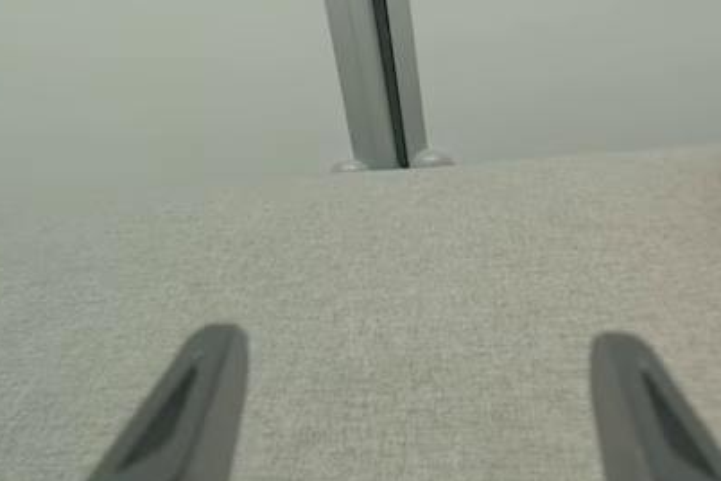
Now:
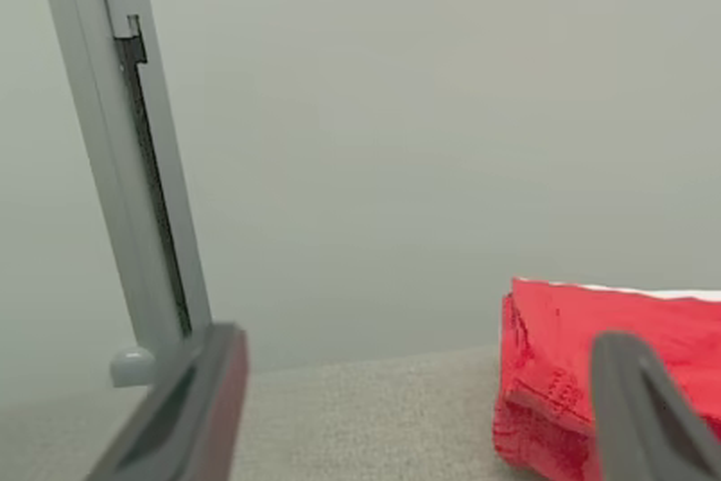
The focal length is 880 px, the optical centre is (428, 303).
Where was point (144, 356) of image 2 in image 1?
[356, 166]
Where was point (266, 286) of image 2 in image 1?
[477, 100]
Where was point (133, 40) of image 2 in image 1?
out of view
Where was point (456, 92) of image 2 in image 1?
out of view
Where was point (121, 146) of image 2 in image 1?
out of view
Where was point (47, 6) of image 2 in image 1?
out of view
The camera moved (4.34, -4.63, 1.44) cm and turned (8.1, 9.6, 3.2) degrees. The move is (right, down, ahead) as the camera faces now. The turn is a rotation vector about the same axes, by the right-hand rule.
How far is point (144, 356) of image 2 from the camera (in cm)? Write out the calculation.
In image 1: (356, 166)
Lens distortion: small
Corrected for the turn = (356, 166) rotated by (-8.1, -9.6, -3.2) degrees = (201, 298)
Parallax in y = 298 - 356 = -58 px
Pixels from centre = 298 - 303 = -5 px
Depth = (focal length × move down - pixels from centre × move ahead) / parallax = (880 × (-4.63) - (-5) × 1.44) / (-58) = (-4074.4 - (-7.2)) / (-58) = -4067.2 / (-58) = 70.1 cm
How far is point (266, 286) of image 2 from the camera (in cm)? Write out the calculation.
In image 1: (477, 100)
Lens distortion: small
Corrected for the turn = (477, 100) rotated by (-8.1, -9.6, -3.2) degrees = (322, 229)
Parallax in y = 229 - 286 = -57 px
Pixels from centre = 229 - 303 = -74 px
Depth = (focal length × move down - pixels from centre × move ahead) / parallax = (880 × (-4.63) - (-74) × 1.44) / (-57) = (-4074.4 - (-106.56)) / (-57) = -3967.84 / (-57) = 69.6 cm
